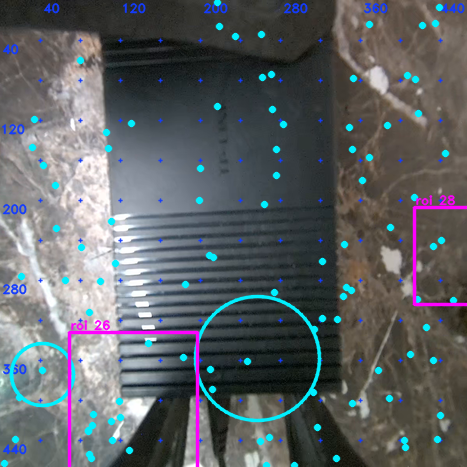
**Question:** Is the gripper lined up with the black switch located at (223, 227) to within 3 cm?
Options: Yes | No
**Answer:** No

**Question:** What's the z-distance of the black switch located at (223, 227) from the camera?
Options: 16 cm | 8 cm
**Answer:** 8 cm

